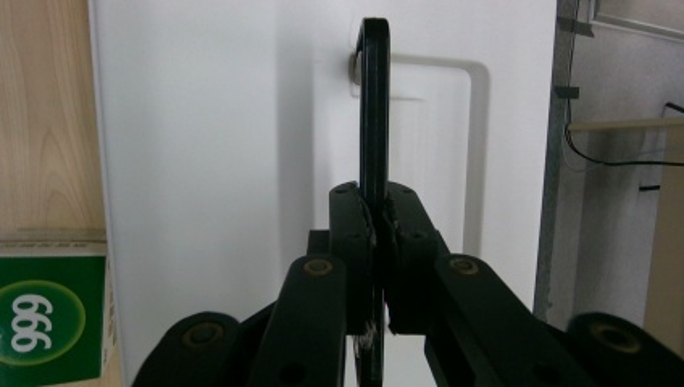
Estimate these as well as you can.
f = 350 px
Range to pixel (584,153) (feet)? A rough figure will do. 5 feet.
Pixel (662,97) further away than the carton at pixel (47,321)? Yes.
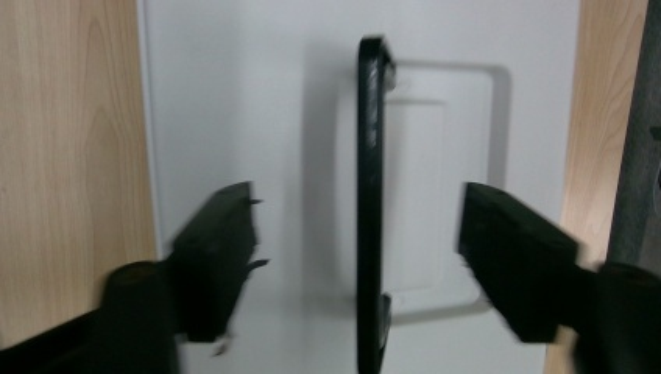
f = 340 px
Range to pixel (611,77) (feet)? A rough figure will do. 1 foot.
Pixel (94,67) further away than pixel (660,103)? No.
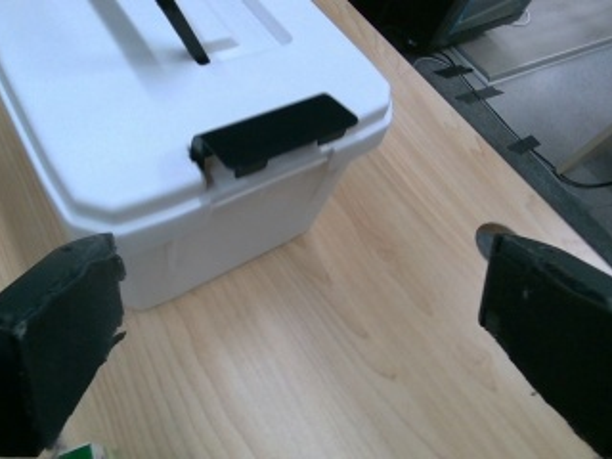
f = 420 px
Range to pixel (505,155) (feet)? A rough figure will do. 5 feet.
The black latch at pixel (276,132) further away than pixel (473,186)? No.
